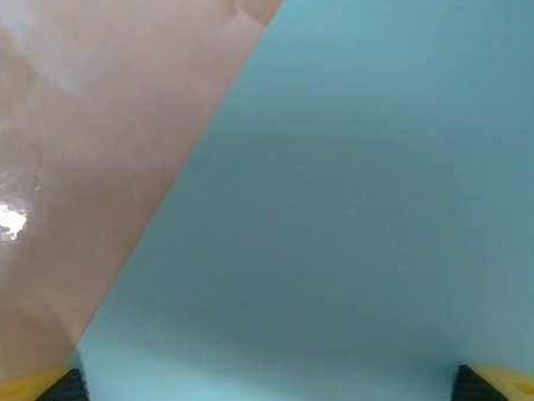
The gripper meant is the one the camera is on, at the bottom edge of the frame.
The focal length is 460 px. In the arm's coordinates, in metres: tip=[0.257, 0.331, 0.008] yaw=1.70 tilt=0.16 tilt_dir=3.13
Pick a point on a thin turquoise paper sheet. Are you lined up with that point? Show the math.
Thin turquoise paper sheet: at (403, 202)
Where the gripper would land: (270, 384)
Error right in the picture ≈ 0.024 m
Error up in the picture ≈ 0.038 m
Picture right, in the arm's axes = (cos(yaw), sin(yaw)) = (cos(1.70), sin(1.70)) = (-0.129, 0.992)
Picture up, in the arm's axes = (-sin(yaw), cos(yaw)) = (-0.992, -0.129)
Move = error right × picture right + error up × picture up = 0.024 × (-0.129, 0.992) + 0.038 × (-0.992, -0.129) = (-0.041, 0.019) m
Target = tip + move = (0.257, 0.331) + (-0.041, 0.019) = (0.216, 0.350) m
Length of the move = √((-0.041)² + 0.019²) = 0.045 m
Lined up (within 0.02 m)? 0.045 ≥ 0.02, so no
